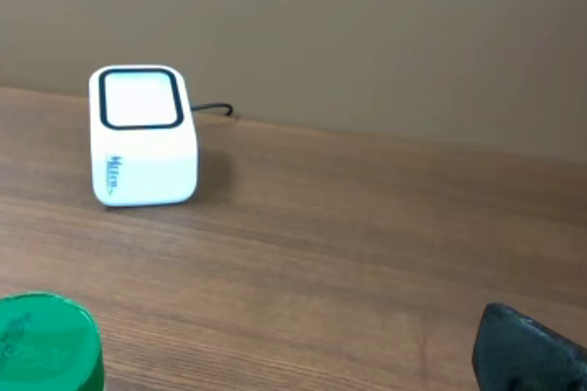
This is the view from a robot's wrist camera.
Jaw opening for the white scanner near (144, 134) (centimetres)? Round it.
Answer: 9
Depth to the white scanner near (144, 134), please. Give it in centimetres. Round it.
Answer: 45
